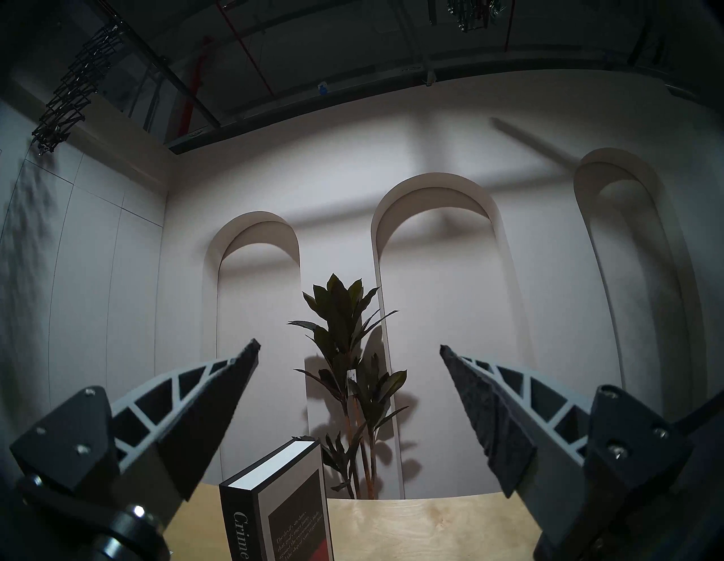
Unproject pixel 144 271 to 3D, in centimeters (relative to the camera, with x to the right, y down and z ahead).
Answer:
(-157.8, -5.0, 190.5)

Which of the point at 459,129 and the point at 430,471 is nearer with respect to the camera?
the point at 430,471

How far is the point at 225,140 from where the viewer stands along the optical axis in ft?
7.34

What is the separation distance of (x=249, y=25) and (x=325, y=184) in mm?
2663

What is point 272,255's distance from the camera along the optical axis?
2.08m

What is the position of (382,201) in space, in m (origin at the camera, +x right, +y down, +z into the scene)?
(0.183, -0.507, 1.798)

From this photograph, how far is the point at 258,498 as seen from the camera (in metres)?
0.23

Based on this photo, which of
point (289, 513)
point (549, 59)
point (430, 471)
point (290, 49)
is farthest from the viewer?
point (290, 49)

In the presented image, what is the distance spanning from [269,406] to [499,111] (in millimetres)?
2585

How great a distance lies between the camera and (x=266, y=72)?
3.36 m

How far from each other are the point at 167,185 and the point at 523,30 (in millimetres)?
4604

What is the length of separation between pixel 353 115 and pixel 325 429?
2.17 meters

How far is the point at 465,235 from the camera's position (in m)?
1.79

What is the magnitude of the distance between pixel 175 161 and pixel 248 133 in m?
0.76

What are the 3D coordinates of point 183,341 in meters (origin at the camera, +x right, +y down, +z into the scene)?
(-1.225, 0.453, 1.865)

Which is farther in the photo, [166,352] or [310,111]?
[310,111]

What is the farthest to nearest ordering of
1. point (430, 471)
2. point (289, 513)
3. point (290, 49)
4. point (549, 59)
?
point (290, 49)
point (549, 59)
point (430, 471)
point (289, 513)

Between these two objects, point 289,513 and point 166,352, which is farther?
point 166,352

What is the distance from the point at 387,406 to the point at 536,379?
5.121ft

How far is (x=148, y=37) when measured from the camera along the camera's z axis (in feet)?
8.13

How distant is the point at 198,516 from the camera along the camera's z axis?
1.786 feet

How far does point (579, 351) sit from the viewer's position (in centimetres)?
131.1

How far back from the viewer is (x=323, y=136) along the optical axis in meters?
2.01
